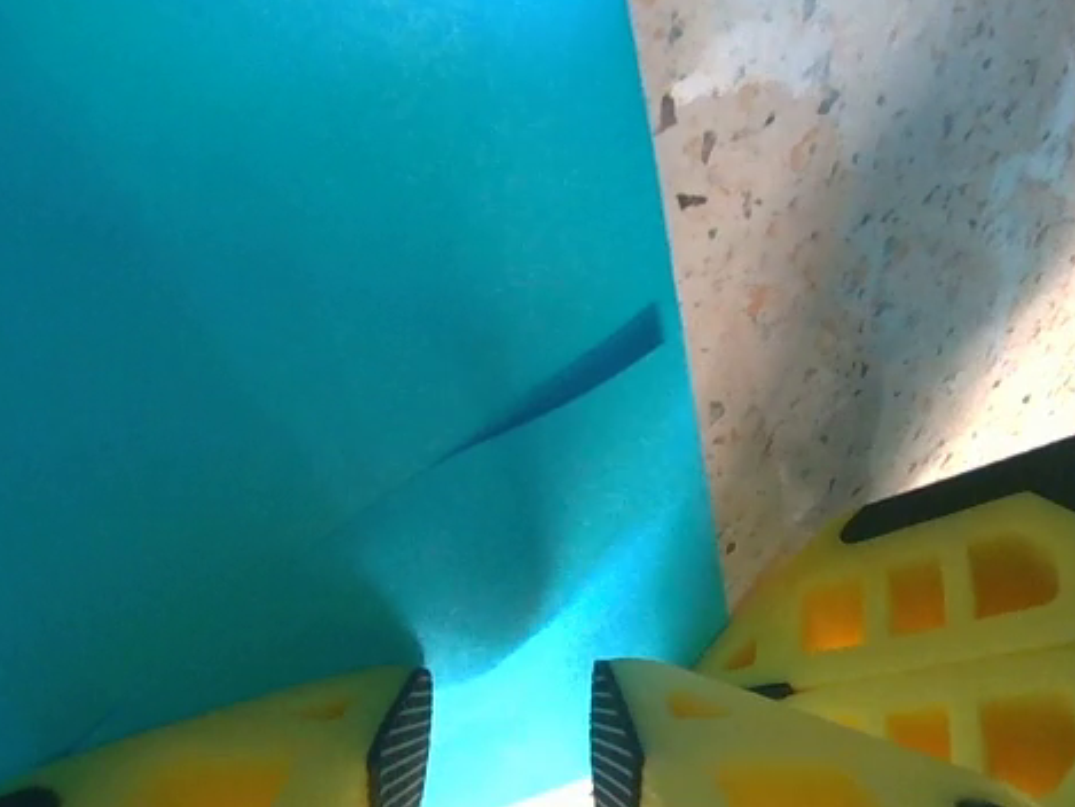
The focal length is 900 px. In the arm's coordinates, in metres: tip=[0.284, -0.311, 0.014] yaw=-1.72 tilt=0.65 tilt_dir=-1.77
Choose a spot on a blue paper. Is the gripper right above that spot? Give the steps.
Blue paper: pixel (218, 319)
Going straight down, the gripper lands at: (474, 668)
Offset right in the image: about -0.021 m
Offset up in the image: about 0.048 m
Image right, in the arm's axes = (cos(yaw), sin(yaw)) = (cos(-1.72), sin(-1.72)) = (-0.149, -0.989)
Image up, in the arm's axes = (-sin(yaw), cos(yaw)) = (0.989, -0.149)
Move = offset right * image right + offset up * image up = -0.021 * (-0.149, -0.989) + 0.048 * (0.989, -0.149) = (0.051, 0.014) m
Goal = tip + move = (0.284, -0.311) + (0.051, 0.014) = (0.335, -0.297) m
Length of the move = sqrt(0.051^2 + 0.014^2) = 0.053 m
Lined up (within 0.02 m)? 0.053 >= 0.02, so no
